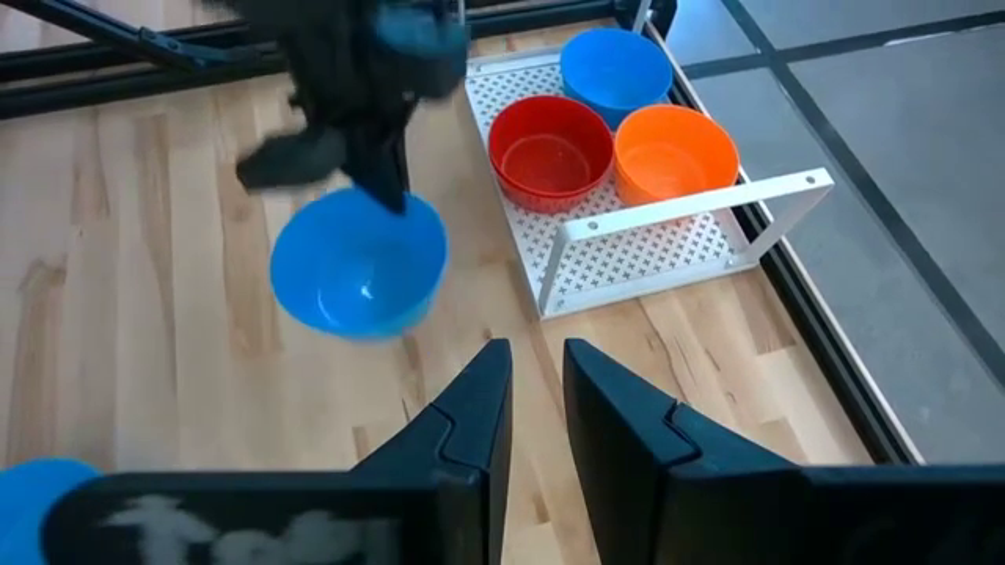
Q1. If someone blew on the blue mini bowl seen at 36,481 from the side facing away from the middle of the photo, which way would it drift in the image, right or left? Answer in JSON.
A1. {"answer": "right"}

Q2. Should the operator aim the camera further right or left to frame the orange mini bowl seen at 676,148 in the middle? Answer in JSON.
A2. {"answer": "right"}

